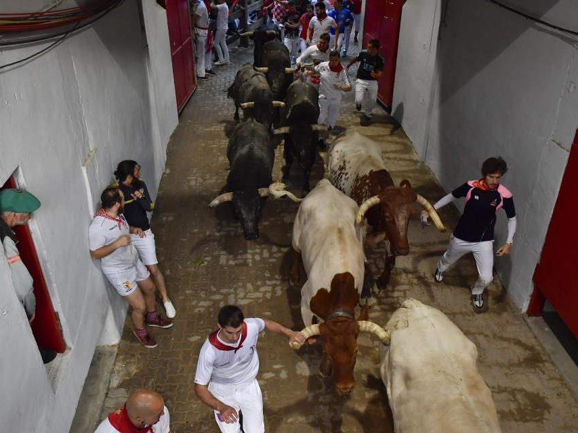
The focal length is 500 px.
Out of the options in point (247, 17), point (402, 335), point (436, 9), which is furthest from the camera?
point (247, 17)

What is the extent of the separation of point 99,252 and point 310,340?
96.2 inches

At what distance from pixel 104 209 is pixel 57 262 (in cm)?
98

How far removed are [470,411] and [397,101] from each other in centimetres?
980

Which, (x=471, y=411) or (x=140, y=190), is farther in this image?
(x=140, y=190)

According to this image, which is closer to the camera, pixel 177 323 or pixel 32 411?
pixel 32 411

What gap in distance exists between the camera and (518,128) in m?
6.91

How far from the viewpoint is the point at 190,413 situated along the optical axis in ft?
17.5

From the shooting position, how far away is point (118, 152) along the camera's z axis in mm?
6711

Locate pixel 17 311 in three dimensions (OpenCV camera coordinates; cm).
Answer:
(-210, 74, 381)

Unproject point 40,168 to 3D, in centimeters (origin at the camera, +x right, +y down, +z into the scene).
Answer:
(-216, -42, 429)

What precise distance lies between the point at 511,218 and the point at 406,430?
3.04 m

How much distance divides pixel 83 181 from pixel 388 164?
6.93m

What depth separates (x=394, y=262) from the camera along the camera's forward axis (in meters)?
7.13

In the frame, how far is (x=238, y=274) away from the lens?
7419 mm

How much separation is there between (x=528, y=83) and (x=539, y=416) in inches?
163

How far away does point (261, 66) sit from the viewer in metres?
14.0

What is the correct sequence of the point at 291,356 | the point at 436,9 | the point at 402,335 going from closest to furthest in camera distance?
the point at 402,335 → the point at 291,356 → the point at 436,9

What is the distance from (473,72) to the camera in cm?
838

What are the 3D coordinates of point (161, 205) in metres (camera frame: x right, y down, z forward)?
(-2.34, -0.21, 9.10)

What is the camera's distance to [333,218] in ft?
20.3

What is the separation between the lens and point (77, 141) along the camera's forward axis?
5.20 meters
